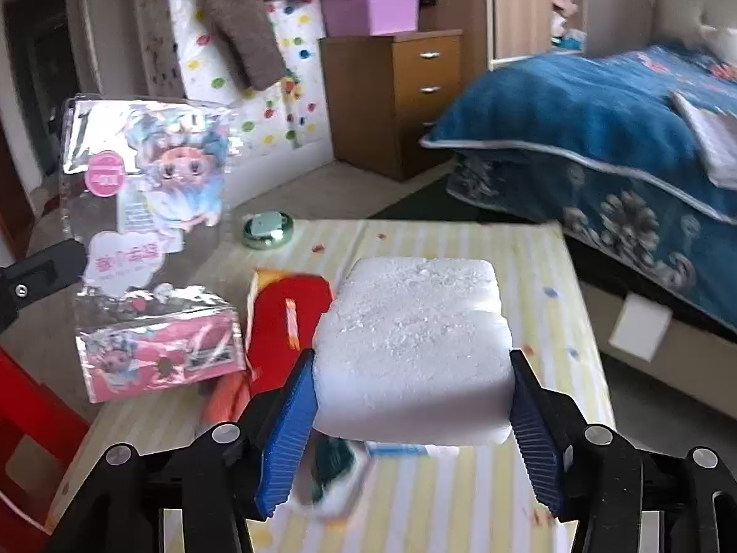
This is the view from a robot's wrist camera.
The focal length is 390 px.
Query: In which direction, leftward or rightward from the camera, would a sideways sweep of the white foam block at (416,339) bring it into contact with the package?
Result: leftward
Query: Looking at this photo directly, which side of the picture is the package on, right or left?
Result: left
